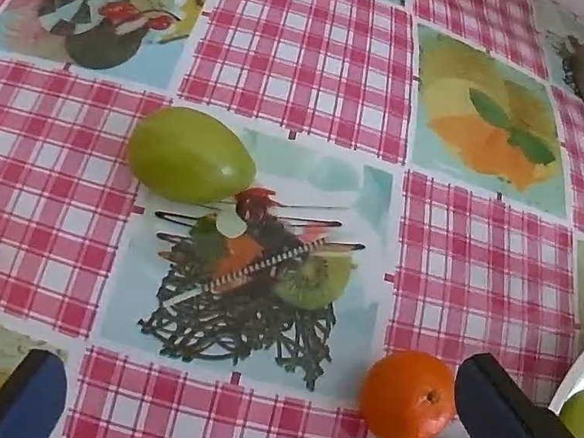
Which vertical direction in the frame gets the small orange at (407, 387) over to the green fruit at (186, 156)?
up
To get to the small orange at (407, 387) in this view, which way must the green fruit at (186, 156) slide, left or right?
right
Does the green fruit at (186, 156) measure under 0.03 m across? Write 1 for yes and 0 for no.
0
